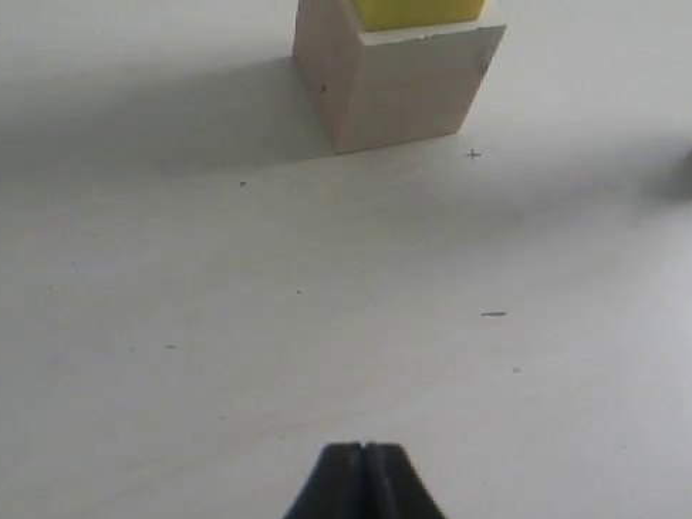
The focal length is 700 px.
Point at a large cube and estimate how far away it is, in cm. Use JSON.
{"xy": [398, 86], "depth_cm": 36.0}
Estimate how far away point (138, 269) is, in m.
0.34
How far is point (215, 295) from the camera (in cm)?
34.1
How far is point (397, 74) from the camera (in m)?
0.35
